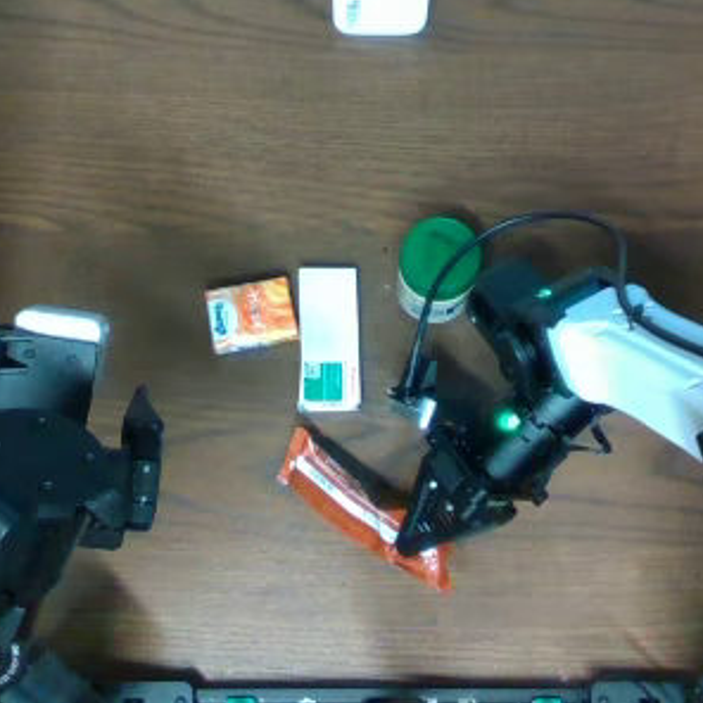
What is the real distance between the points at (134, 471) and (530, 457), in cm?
29.7
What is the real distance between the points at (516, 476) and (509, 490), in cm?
1.1
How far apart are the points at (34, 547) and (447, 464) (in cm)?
39.6
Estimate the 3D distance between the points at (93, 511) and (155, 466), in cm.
3.9
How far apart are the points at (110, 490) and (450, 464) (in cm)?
29.5
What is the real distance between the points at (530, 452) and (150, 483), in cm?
28.6
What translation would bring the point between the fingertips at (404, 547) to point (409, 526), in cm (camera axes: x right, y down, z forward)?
0.3, -1.7, -0.6
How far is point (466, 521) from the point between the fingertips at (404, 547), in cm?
7.1
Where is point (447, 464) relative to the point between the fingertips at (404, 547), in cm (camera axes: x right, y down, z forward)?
2.9, -6.8, -3.4
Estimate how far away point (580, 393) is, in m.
0.65
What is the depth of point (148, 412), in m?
0.59
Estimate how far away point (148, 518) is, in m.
0.59
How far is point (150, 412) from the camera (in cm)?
59.1
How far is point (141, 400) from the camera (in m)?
0.61
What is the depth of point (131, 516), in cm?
59.2
